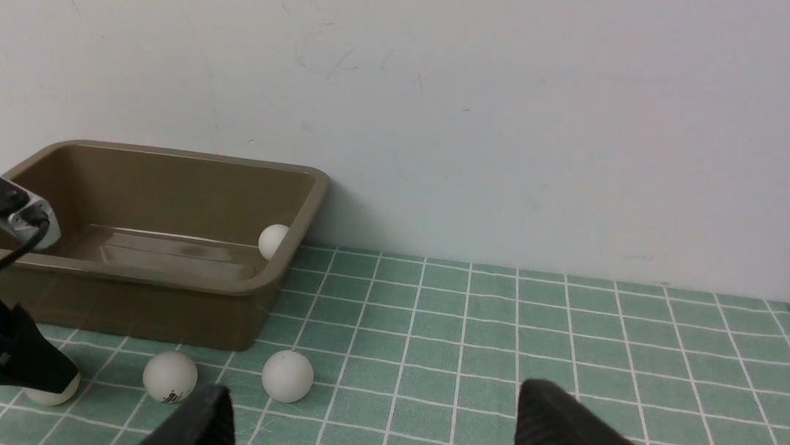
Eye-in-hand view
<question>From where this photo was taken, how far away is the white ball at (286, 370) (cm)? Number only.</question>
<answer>50.6</answer>
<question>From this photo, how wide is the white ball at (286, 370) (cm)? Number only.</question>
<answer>3.9</answer>
